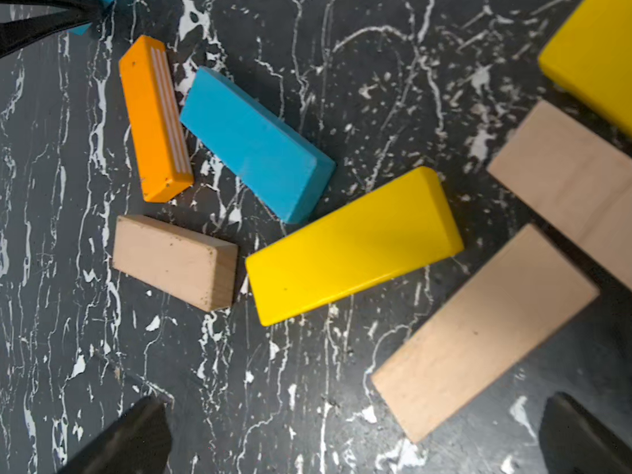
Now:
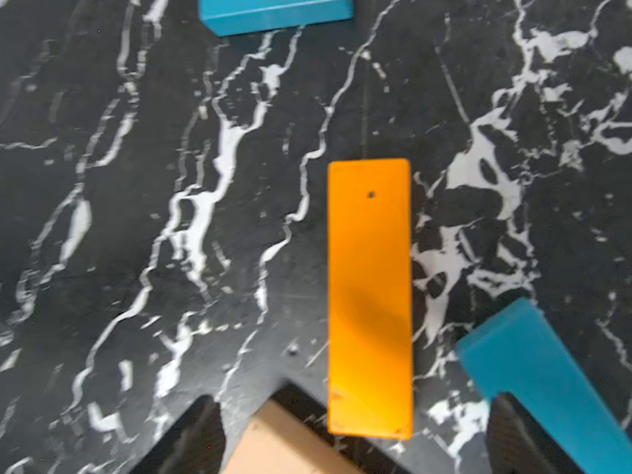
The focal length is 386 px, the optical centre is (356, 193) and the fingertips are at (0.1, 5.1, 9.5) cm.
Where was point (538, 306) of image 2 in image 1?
[229, 73]
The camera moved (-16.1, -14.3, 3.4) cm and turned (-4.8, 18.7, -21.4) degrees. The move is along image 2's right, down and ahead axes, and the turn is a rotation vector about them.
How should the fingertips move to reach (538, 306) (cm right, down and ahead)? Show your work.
Match in image 1: (229, 73)
Lens distortion: small
Without the rotation = (229, 73) rotated by (4.8, -18.7, 21.4) degrees = (137, -59)
Parallax in x = 137 − 538 = -401 px
Pixels from centre = 137 − 356 = -219 px
Depth = (focal length × move right − pixels from centre × move ahead) / parallax = (386 × (-16.1) − (-219) × 3.4) / (-401) = (-6214.6 − (-744.6)) / (-401) = -5470 / (-401) = 13.6 cm
Right of the camera ≈ 6.4 cm
Down from the camera ≈ 3.7 cm
Offset = (right, down, depth) − fingertips = (6.4, 3.7, 13.6) − (0.1, 5.1, 9.5) = (6.3, -1.4, 4.1) cm
Between the fingers? no
